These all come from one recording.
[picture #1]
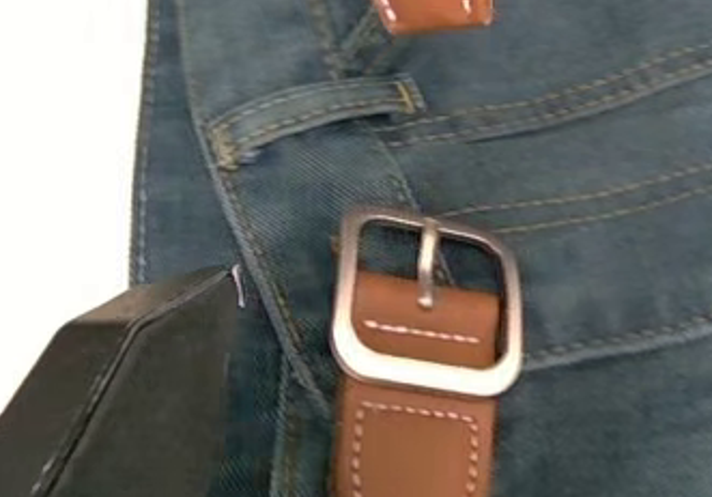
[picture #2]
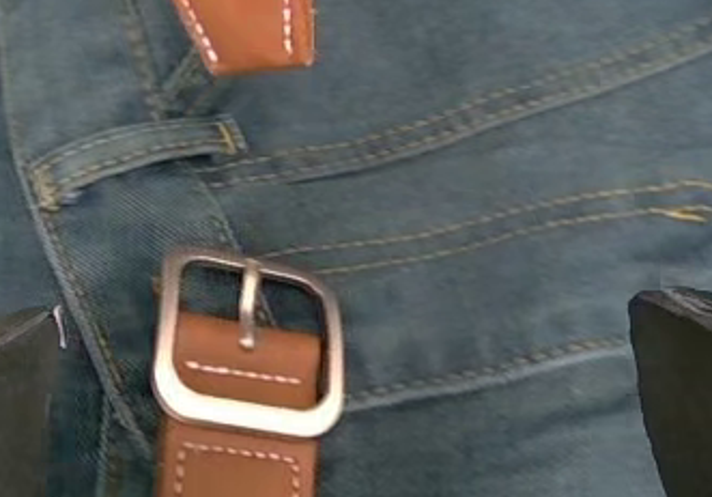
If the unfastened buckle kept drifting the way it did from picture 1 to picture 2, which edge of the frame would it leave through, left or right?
left

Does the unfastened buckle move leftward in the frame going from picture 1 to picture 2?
yes

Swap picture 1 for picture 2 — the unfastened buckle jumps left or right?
left

